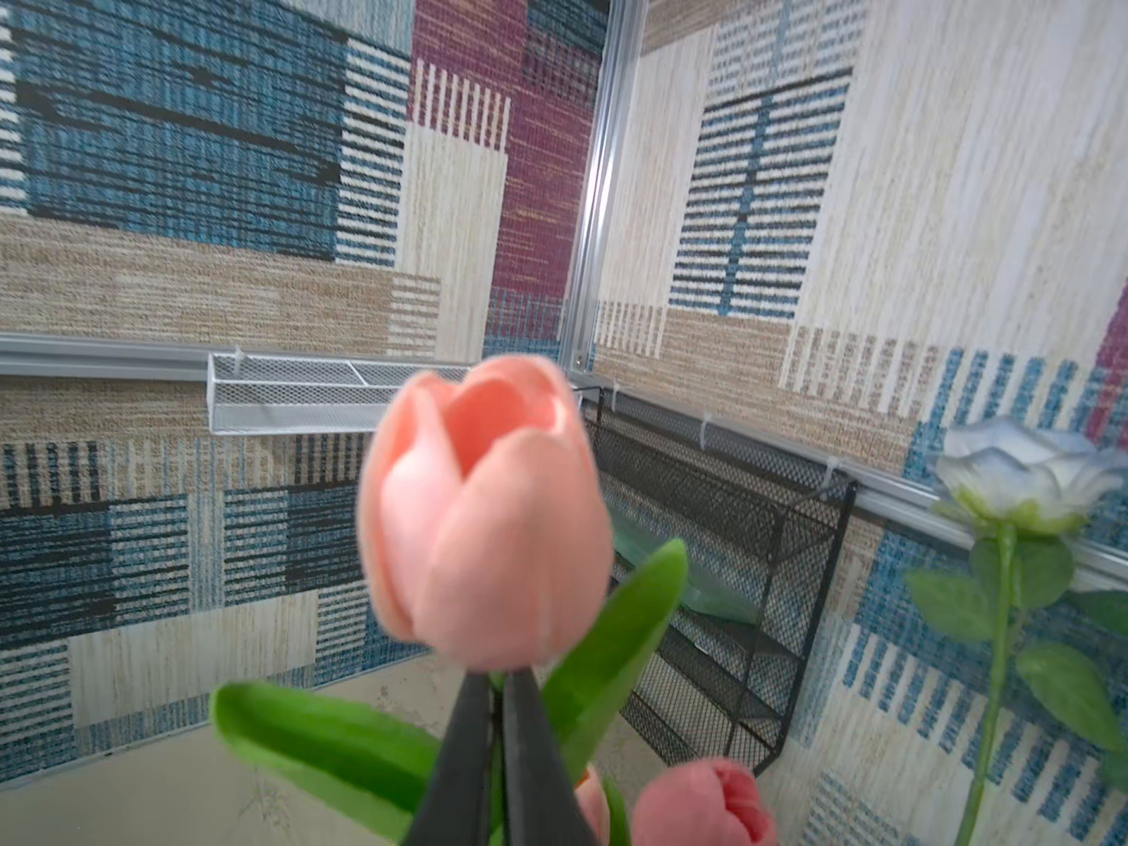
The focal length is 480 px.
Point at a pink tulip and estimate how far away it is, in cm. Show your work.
Location: (700, 803)
Endpoints: (636, 802), (759, 802)
Size in the image = 759 - 636 = 123 px
Real size ≈ 3.5 cm
Distance from the camera = focal length · real size / size in the image = 480 · 3.5 / 123 = 13.7 cm
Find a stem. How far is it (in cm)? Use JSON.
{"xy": [1006, 530], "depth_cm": 27.2}
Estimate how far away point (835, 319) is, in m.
0.456
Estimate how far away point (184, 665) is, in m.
0.576
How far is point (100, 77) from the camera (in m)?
0.405
